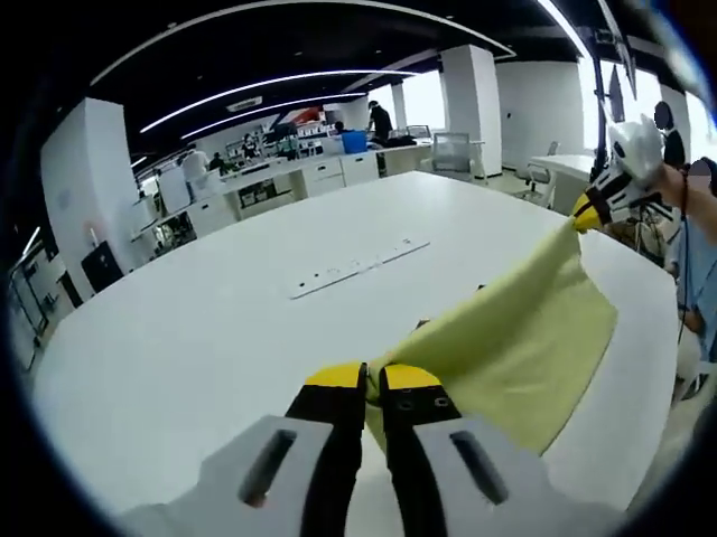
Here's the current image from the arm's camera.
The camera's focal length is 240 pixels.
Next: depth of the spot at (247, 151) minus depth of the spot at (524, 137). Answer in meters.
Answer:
It's 1.18m deeper.
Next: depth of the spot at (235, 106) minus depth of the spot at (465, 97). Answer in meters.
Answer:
It's 1.05m deeper.
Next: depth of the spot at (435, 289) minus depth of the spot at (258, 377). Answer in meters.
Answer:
It's 0.11m deeper.
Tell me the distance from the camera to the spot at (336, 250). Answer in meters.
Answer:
Looks like 0.50m.
